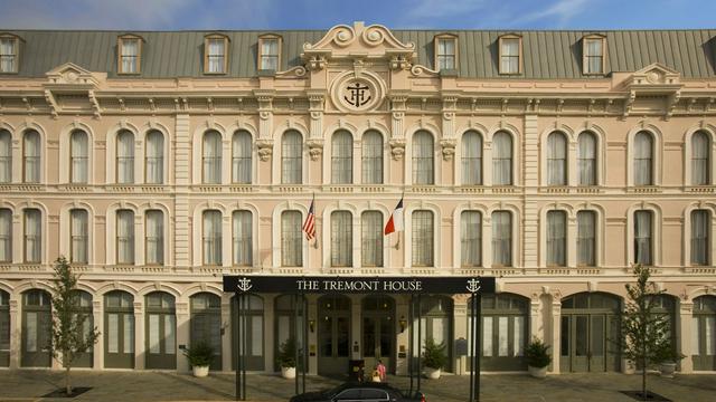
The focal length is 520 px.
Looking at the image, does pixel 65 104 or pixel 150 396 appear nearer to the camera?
pixel 150 396

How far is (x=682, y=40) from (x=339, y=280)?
64.8 feet

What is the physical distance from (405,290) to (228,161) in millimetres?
9820

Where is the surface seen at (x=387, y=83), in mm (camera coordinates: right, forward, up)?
(1313, 23016, 5228)

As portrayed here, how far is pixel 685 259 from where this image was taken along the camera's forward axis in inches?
906

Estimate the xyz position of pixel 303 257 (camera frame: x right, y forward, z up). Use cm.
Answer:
(-239, 2292, -249)

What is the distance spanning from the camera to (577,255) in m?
23.2

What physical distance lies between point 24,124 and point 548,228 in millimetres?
24144

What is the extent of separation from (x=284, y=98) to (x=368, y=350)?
11871 millimetres

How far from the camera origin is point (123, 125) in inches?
923

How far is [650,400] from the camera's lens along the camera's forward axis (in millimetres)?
19469

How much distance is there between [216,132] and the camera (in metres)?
23.5

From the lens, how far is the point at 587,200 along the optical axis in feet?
75.6

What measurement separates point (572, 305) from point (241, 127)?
16880 mm

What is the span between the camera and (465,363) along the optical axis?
23016 mm

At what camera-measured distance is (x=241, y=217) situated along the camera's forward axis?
23328mm

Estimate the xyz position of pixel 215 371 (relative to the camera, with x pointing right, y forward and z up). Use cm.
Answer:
(-638, 2325, -763)

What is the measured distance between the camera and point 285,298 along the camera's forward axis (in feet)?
77.3

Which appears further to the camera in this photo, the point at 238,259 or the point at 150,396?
the point at 238,259

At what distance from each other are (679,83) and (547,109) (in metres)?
5.59
